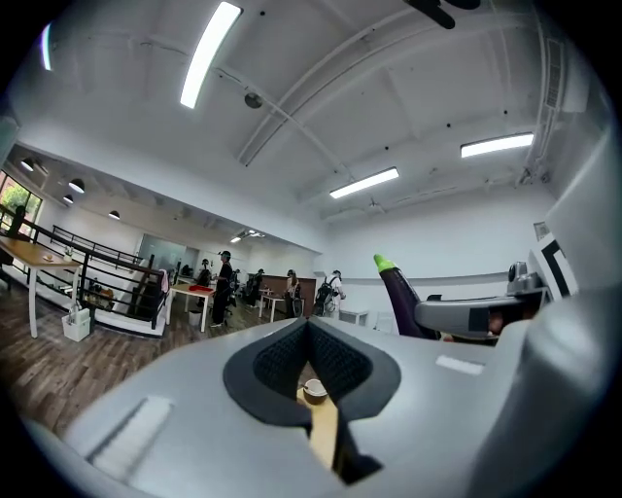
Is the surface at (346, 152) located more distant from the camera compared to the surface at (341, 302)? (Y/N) N
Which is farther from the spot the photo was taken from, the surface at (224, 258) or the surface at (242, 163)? the surface at (224, 258)
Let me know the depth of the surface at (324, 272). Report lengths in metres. ~4.14 m
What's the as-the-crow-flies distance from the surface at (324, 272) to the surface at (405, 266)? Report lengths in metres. ~2.14 m
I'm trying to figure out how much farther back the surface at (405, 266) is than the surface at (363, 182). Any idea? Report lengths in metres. ~0.60 m
